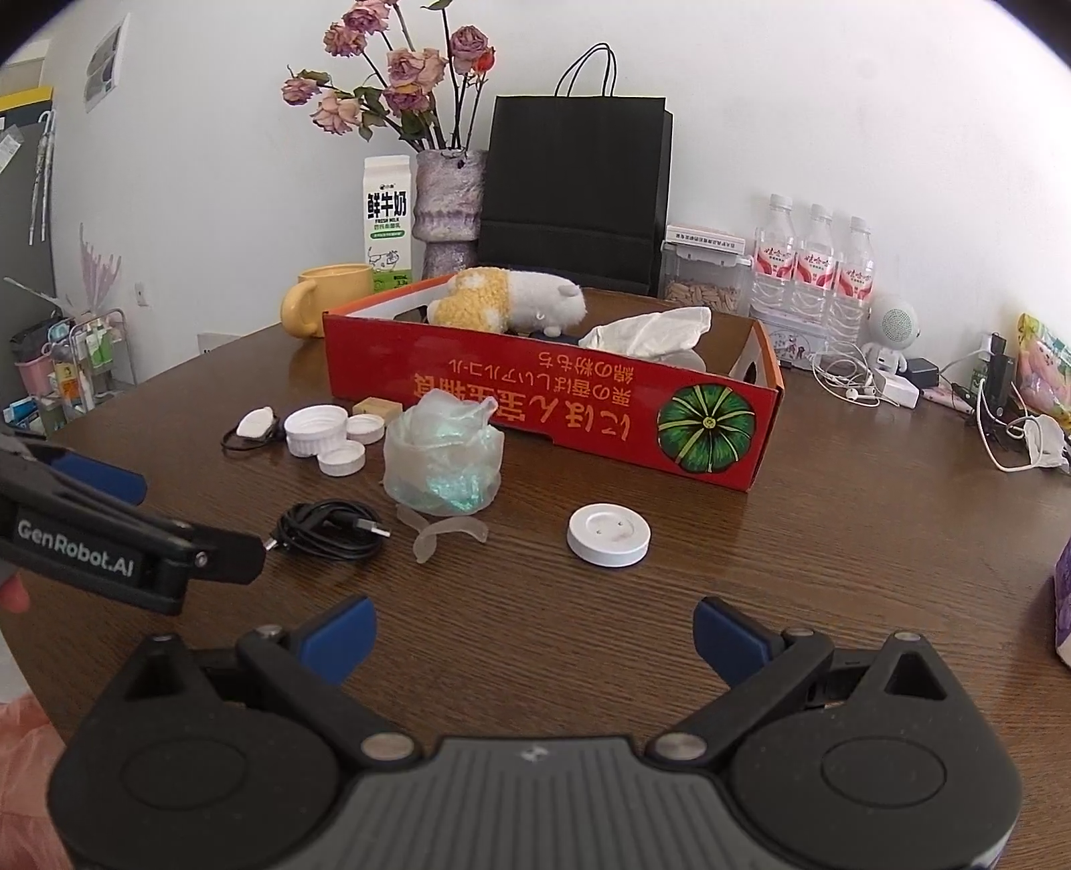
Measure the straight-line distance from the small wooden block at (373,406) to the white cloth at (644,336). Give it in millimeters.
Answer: 195
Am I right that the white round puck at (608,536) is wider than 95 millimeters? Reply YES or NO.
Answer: NO
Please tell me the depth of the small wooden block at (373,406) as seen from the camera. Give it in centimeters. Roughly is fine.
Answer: 34
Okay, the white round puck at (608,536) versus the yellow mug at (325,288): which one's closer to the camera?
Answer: white round puck
